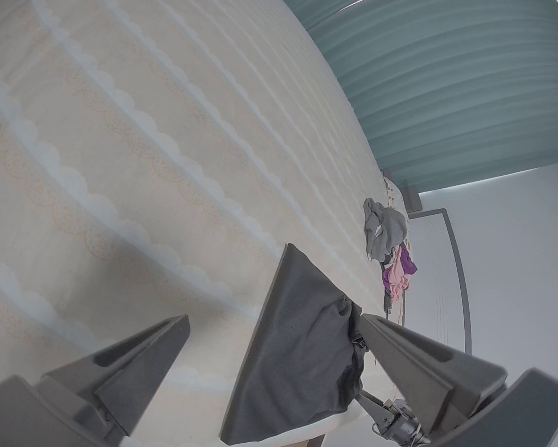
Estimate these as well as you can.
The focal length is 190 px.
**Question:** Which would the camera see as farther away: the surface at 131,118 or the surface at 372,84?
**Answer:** The surface at 372,84

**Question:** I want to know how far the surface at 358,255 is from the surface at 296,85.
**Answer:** Approximately 449 mm

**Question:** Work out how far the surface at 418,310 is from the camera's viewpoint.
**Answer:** Approximately 969 mm

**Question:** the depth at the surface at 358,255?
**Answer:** Approximately 466 mm

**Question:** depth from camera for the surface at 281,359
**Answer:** Approximately 176 mm

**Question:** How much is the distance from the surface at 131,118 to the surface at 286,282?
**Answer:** Approximately 221 mm

